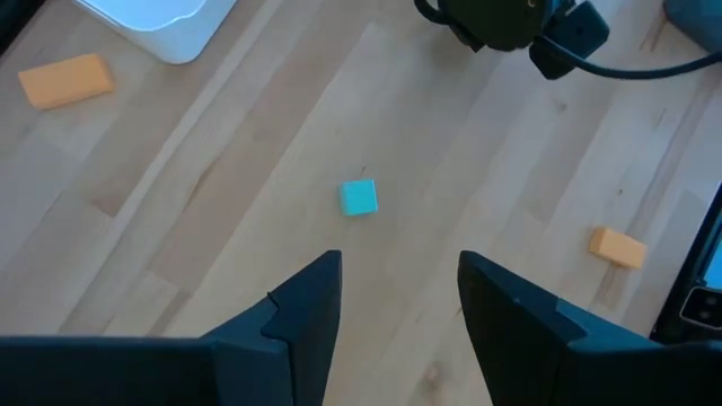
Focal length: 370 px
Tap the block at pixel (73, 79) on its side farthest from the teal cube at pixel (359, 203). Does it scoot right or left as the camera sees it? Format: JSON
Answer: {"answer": "right"}
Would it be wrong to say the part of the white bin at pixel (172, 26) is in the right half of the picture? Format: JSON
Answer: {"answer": "yes"}
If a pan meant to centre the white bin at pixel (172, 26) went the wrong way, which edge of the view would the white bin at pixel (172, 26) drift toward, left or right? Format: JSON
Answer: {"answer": "left"}
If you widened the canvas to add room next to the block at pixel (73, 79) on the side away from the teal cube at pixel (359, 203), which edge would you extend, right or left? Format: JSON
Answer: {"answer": "left"}
